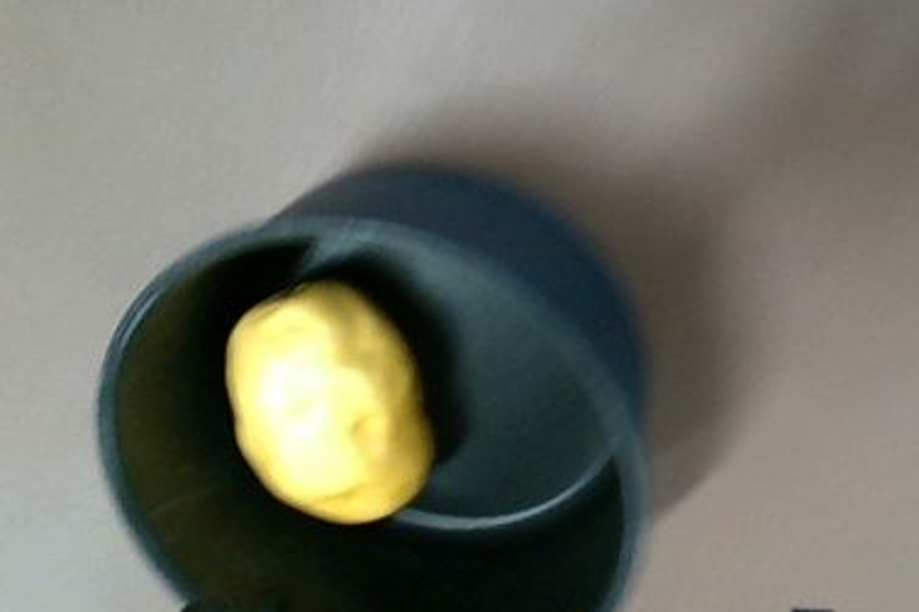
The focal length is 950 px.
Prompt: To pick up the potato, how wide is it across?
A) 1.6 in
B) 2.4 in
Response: B) 2.4 in

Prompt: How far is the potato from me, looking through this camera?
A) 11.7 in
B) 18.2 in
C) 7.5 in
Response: A) 11.7 in

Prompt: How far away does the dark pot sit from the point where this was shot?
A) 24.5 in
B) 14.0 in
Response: B) 14.0 in

